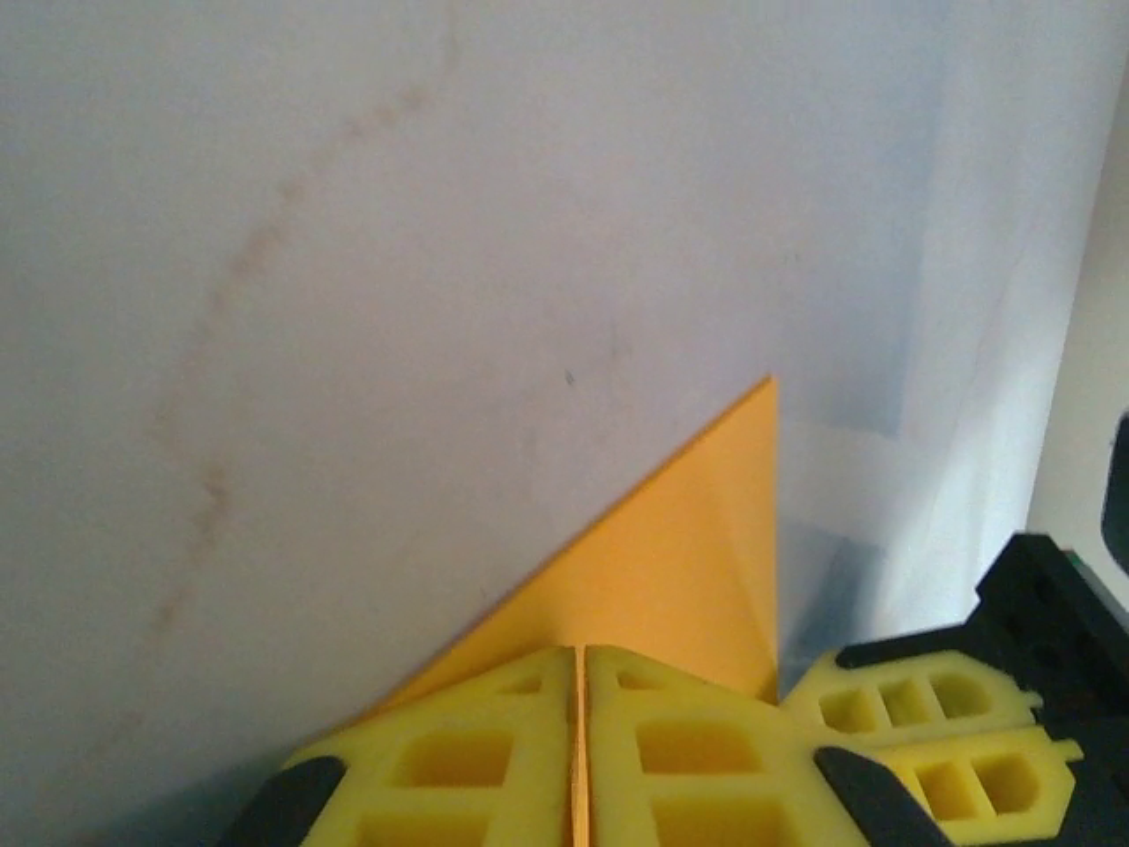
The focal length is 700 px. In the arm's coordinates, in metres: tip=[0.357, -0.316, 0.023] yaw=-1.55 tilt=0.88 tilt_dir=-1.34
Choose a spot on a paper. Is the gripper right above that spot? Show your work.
Paper: pixel (681, 556)
Where the gripper would land: (555, 669)
Error right in the image ≈ 0.031 m
Error up in the image ≈ 0.004 m
Image right, in the arm's axes = (cos(yaw), sin(yaw)) = (cos(-1.55), sin(-1.55)) = (0.021, -1.000)
Image up, in the arm's axes = (-sin(yaw), cos(yaw)) = (1.000, 0.021)
Move = error right × image right + error up × image up = 0.031 × (0.021, -1.000) + 0.004 × (1.000, 0.021) = (0.005, -0.031) m
New position = tip + move = (0.357, -0.316) + (0.005, -0.031) = (0.362, -0.347) m
Length of the move = √(0.005² + (-0.031)²) = 0.031 m
Lined up (within 0.02 m)? 0.031 ≥ 0.02, so no
